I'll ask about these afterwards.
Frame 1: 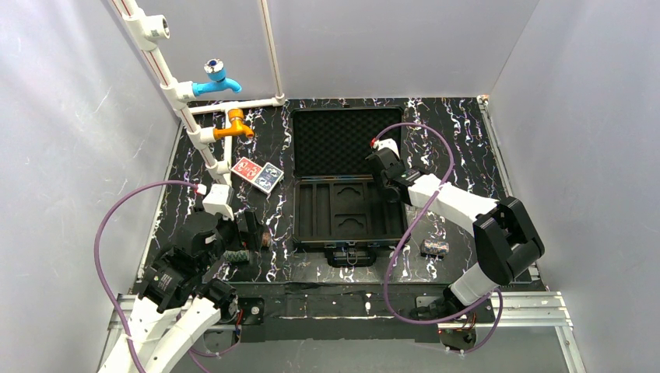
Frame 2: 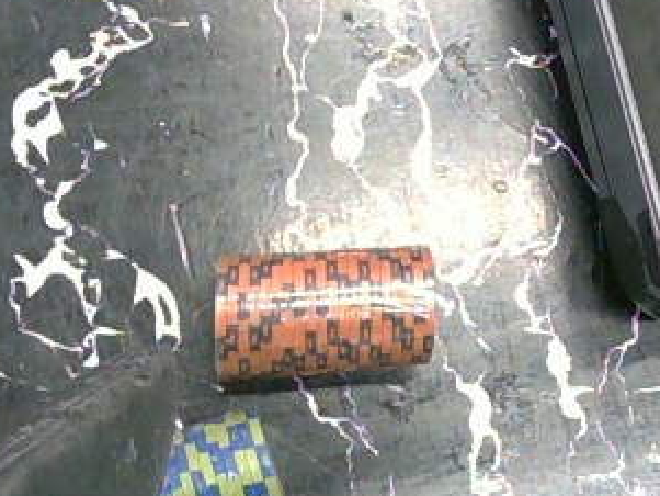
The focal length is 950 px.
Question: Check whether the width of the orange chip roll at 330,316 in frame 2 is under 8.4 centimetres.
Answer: yes

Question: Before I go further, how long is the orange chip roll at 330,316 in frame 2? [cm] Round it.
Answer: 7 centimetres

